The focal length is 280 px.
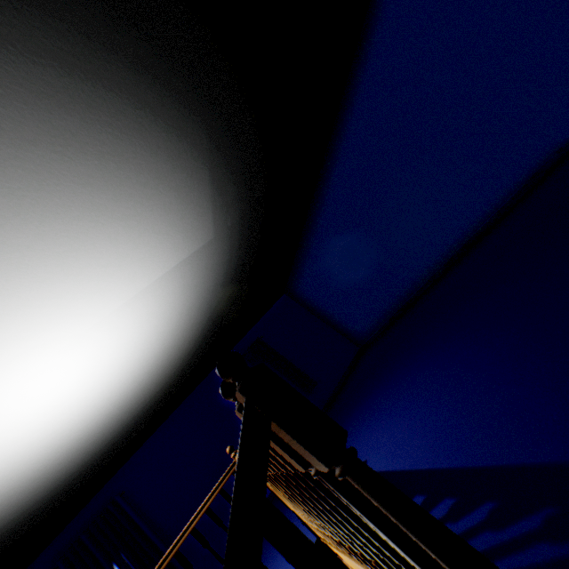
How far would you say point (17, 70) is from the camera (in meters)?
1.53

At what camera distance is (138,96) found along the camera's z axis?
83.1 inches

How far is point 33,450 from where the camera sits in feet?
11.6

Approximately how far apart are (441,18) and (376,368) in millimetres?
5411

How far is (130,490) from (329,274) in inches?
276

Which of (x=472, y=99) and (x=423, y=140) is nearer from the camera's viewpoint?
(x=472, y=99)

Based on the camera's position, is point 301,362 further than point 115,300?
Yes

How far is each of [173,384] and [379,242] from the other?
5.49 m

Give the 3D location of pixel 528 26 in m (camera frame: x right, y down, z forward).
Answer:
(2.75, -2.91, 3.20)

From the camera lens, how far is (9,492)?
3.64 meters

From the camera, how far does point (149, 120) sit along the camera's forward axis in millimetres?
2293

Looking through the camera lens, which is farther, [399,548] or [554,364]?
[554,364]

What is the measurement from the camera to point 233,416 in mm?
7602

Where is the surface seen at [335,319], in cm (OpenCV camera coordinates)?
(164, 112, 910)

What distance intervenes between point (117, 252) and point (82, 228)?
1.55ft

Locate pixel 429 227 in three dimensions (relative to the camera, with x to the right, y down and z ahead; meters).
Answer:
(2.73, -1.08, 5.34)

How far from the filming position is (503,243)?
11.9 ft

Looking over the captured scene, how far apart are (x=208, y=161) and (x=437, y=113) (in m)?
3.48

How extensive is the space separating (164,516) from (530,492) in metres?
7.55

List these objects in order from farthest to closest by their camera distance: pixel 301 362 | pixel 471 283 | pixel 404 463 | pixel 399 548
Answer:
1. pixel 301 362
2. pixel 471 283
3. pixel 404 463
4. pixel 399 548

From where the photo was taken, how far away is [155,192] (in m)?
2.76

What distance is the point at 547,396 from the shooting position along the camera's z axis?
4.91ft

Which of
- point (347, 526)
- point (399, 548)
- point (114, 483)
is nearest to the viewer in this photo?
point (399, 548)
